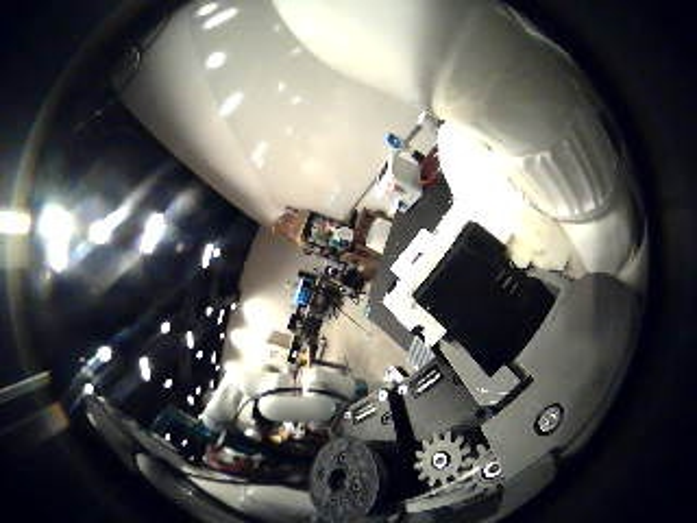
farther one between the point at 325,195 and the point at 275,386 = The point at 325,195.
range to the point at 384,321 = 0.6 meters.
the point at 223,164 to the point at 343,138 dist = 2.2 meters.
